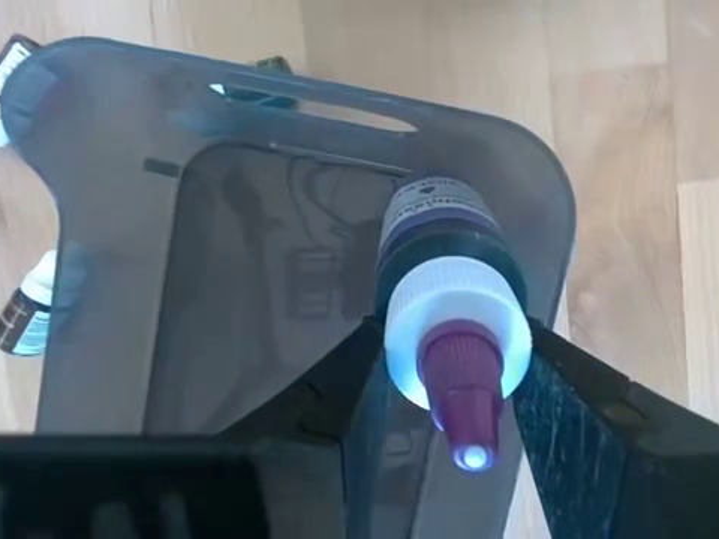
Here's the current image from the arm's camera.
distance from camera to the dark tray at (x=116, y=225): 202 millimetres
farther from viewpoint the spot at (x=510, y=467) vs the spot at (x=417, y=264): The spot at (x=510, y=467)
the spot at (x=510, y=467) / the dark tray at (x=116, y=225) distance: 187 millimetres
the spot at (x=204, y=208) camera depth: 196 millimetres
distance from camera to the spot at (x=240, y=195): 194 millimetres
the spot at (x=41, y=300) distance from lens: 191 millimetres
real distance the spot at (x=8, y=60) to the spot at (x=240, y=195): 90 millimetres
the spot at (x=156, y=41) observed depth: 193 millimetres
